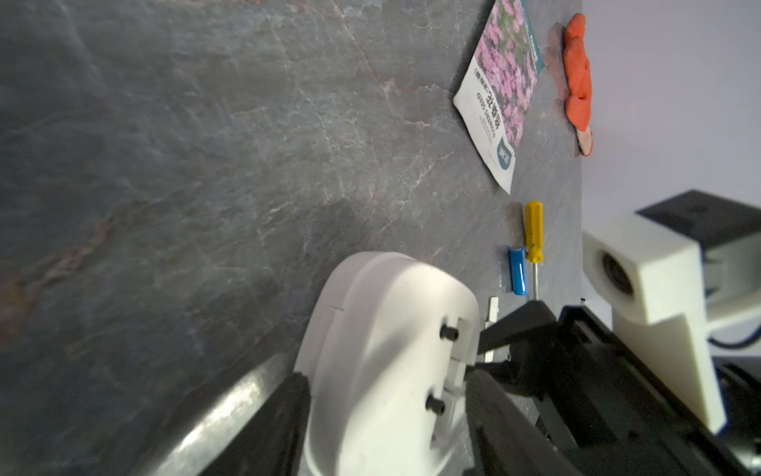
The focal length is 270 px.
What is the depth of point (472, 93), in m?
0.20
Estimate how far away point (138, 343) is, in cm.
8.0
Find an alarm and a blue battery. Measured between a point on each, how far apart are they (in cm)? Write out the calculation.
Alarm: pixel (383, 321), depth ≈ 9.7 cm
Blue battery: pixel (516, 269), depth ≈ 27.4 cm
Offset in the image plane ≈ 13.6 cm
Depth offset = 27.4 − 9.7 = 17.7 cm
Total distance = √(offset in the image plane² + depth offset²) = √(13.6² + 17.7²) = 22.3 cm
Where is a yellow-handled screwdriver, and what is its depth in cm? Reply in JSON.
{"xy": [533, 230], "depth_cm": 29.6}
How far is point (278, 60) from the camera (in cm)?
10.5
